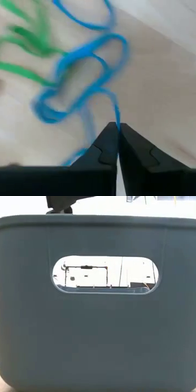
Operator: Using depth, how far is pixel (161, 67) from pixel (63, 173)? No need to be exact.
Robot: About 107 millimeters
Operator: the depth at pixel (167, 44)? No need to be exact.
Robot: About 116 millimeters
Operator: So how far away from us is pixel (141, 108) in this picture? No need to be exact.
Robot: About 133 millimeters
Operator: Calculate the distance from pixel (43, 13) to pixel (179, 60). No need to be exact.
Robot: About 101 millimeters
